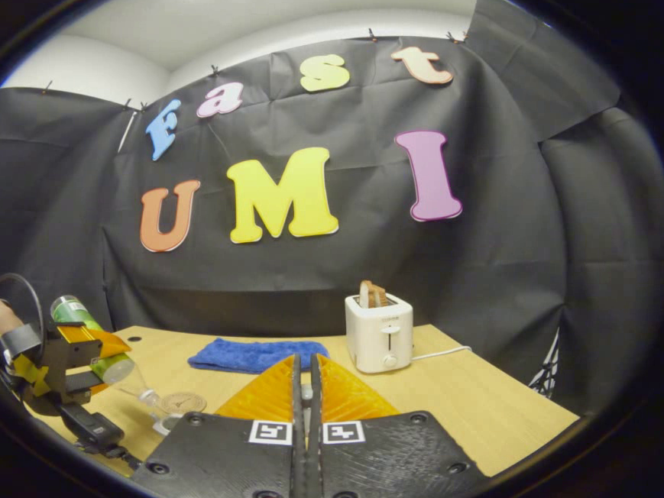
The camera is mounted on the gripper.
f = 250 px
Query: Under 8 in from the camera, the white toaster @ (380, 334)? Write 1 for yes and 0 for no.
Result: 0
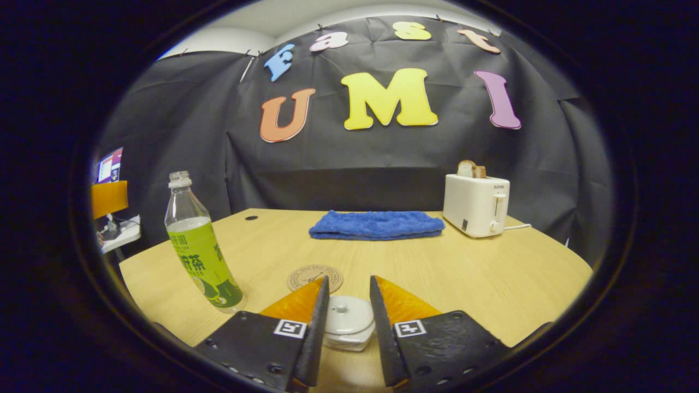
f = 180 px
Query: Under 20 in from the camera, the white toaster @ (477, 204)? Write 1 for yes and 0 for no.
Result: 1
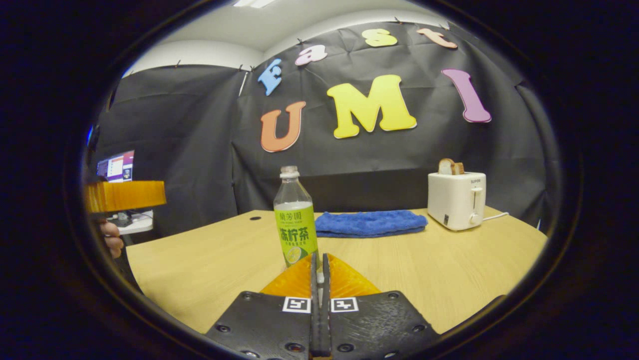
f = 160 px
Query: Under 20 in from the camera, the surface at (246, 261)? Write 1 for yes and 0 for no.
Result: 1
